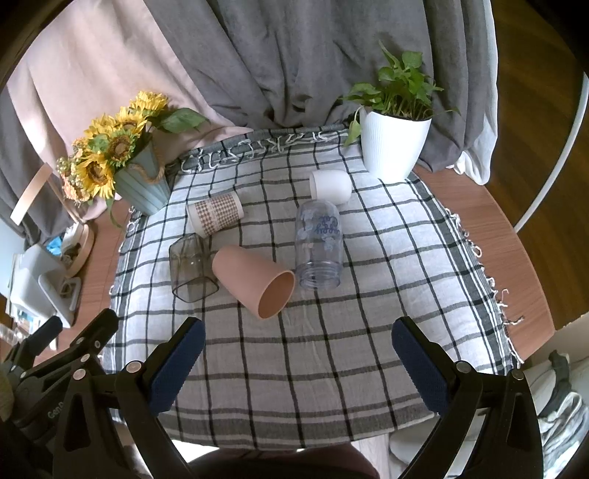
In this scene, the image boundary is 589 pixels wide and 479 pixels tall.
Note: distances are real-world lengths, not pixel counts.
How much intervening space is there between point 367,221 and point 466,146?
324 millimetres

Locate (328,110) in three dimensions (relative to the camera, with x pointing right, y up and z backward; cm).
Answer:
(6.9, 32.2, -43.7)

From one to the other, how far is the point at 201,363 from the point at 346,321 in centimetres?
21.5

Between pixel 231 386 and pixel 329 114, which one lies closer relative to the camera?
pixel 231 386

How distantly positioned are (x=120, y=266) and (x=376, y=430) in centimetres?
55.5

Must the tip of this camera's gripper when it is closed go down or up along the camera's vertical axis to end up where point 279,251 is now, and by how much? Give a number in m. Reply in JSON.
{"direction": "up", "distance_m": 0.038}

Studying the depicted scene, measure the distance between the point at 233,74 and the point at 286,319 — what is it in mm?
464

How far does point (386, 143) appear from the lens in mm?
346

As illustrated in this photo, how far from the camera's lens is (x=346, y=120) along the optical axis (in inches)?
19.16

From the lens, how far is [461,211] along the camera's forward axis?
1.228 ft

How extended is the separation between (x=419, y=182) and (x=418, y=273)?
0.214m

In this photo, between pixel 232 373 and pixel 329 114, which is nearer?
pixel 232 373

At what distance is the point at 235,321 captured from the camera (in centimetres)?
30.8

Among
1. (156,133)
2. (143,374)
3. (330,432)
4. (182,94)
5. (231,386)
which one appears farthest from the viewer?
(156,133)

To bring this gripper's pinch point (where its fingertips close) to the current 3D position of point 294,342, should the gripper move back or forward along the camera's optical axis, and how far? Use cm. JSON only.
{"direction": "forward", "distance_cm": 15.5}

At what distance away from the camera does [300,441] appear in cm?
21.0

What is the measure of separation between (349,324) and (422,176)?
37.2cm

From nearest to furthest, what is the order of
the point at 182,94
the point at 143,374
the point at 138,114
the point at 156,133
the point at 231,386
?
the point at 143,374 → the point at 231,386 → the point at 138,114 → the point at 182,94 → the point at 156,133

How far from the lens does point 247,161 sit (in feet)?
1.669

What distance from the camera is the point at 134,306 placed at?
1.094 feet

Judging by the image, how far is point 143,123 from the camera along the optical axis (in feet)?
0.927

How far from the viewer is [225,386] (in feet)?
0.845

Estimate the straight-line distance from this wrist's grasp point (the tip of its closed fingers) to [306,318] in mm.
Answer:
180

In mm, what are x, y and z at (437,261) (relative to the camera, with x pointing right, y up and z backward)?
(228, -13, -319)

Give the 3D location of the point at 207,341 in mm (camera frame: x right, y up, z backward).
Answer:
(-132, -129, -295)

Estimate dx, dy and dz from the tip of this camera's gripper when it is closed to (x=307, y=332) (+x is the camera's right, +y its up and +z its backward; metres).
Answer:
(0.012, -0.070, -0.161)

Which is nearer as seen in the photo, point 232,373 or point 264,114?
point 232,373
